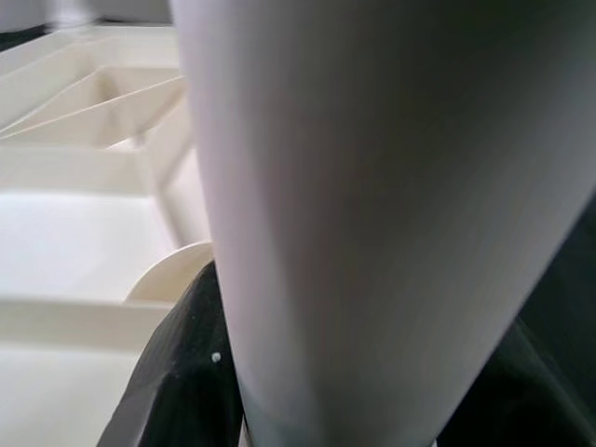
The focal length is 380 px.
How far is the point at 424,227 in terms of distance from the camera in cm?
4.7

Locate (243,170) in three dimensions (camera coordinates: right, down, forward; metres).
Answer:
(-0.007, -0.006, 0.050)

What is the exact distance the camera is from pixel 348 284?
52 millimetres

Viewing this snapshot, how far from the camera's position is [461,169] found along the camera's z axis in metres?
0.044

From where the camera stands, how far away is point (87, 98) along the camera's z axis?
33.7 cm

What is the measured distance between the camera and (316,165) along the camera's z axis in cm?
4.5

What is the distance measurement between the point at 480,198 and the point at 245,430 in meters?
0.057

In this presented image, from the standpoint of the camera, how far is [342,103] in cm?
4.1

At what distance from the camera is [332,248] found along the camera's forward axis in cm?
4.9

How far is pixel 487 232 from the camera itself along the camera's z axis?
4.9 cm

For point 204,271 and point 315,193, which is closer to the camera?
point 315,193

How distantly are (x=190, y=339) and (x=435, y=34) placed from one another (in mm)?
54

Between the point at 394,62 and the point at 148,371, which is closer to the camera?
the point at 394,62

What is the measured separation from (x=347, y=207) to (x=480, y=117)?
0.018 m

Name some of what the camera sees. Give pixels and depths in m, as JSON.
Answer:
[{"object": "leg", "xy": [373, 205], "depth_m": 0.046}]

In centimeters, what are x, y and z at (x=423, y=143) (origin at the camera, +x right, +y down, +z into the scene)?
(1.4, -0.8, 4.2)

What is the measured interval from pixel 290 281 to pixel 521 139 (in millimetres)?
34
